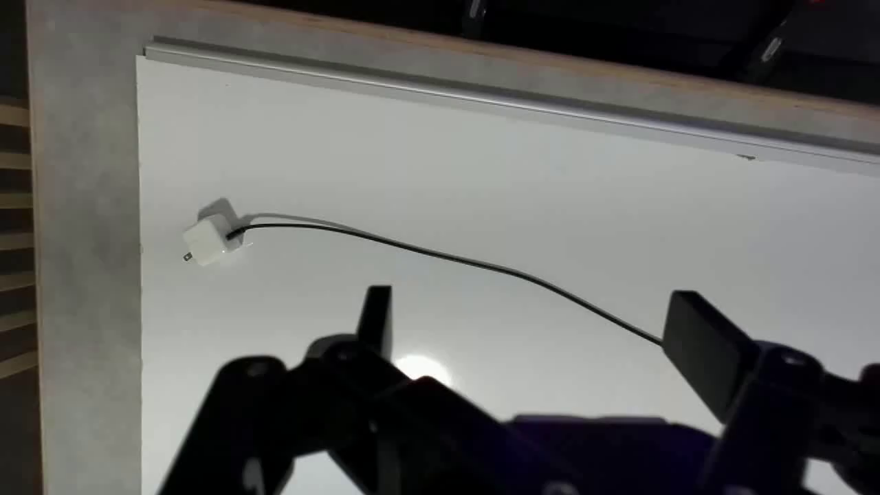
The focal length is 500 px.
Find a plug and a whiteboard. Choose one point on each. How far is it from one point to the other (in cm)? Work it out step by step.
Plug: pixel (209, 245), depth ≈ 54.6 cm
Whiteboard: pixel (634, 218), depth ≈ 47.0 cm
Gap in the image plane ≈ 43.1 cm
Depth gap = 54.6 - 47.0 = 7.6 cm
Distance = √(gap in the image plane² + depth gap²) = √(43.1² + 7.6²) = 43.8 cm
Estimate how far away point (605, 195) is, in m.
0.471
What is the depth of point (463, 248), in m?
0.513
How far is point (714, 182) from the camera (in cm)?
44.8
